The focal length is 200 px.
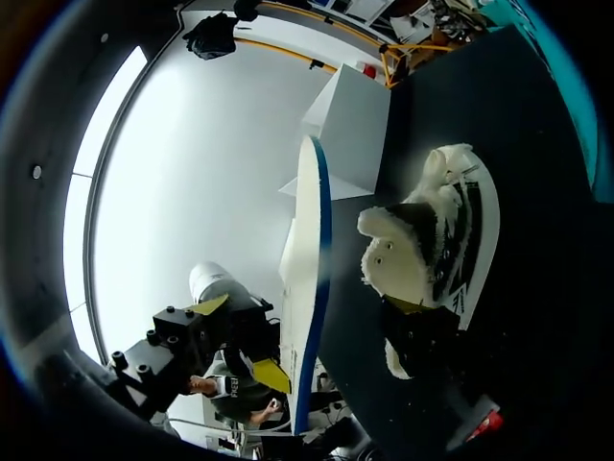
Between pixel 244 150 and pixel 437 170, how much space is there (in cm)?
153.4

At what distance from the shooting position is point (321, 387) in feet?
4.639

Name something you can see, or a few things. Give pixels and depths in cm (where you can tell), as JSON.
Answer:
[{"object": "shoe", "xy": [437, 240], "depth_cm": 12.5}, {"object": "insole", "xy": [306, 249]}]

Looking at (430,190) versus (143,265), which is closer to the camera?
(430,190)

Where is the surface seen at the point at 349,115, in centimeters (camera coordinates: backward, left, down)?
(-35.7, -8.4, -22.9)

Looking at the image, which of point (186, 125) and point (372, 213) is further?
point (186, 125)

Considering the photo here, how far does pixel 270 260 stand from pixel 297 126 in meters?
1.142

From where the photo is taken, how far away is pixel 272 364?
0.497 feet

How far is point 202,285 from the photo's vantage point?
0.292 meters

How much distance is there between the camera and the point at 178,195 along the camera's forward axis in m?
1.314

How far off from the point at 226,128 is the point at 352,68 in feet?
4.391

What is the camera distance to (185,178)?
1320 millimetres

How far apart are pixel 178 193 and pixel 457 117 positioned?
5.419 ft

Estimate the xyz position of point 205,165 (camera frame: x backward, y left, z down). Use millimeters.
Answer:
(-1361, 788, -488)

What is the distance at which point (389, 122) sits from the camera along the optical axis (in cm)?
38.4

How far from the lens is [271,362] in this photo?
15.5 cm

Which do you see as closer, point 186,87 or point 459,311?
point 459,311

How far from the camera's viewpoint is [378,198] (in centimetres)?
37.0
